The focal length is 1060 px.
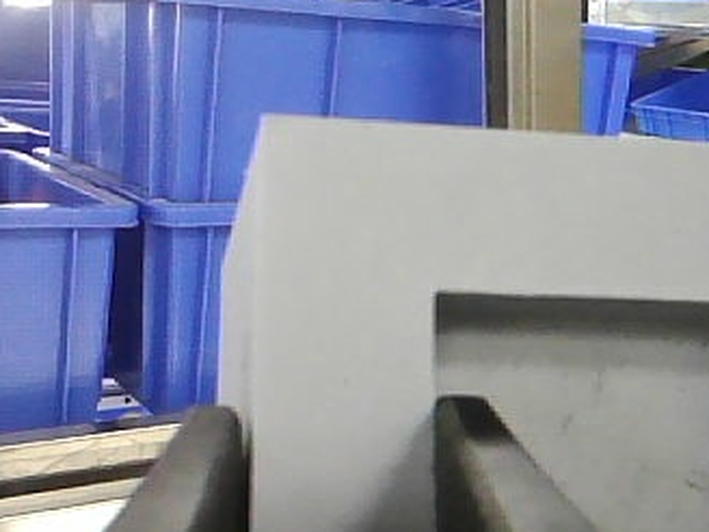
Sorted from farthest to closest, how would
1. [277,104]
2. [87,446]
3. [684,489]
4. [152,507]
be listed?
[277,104], [87,446], [684,489], [152,507]

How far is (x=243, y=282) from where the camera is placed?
0.124 metres

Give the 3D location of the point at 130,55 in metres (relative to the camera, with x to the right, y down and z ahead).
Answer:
(-0.178, -0.168, 0.837)

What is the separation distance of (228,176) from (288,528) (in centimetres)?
70.6

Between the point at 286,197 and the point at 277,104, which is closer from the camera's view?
the point at 286,197

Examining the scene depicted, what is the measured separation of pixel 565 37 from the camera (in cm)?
78.1

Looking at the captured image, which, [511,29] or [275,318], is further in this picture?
[511,29]

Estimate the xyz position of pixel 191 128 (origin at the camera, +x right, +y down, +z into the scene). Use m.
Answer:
(-0.121, -0.102, 0.782)

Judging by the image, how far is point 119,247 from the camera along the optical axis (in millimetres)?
849

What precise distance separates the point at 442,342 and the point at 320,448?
2.0 cm

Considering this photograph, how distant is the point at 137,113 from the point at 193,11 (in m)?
0.120

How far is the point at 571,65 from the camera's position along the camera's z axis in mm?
810

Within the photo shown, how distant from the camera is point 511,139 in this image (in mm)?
117

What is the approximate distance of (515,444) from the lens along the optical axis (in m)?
0.105

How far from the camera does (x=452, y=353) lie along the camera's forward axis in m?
0.121

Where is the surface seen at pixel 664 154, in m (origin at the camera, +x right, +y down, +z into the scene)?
(0.035, -0.012, 0.119)

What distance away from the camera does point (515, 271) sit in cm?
11.4

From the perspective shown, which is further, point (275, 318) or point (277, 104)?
point (277, 104)

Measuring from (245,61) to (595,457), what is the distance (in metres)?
0.690

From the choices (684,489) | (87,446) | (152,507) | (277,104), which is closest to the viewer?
(152,507)

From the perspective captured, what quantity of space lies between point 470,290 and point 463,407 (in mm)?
12

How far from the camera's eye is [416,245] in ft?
0.371
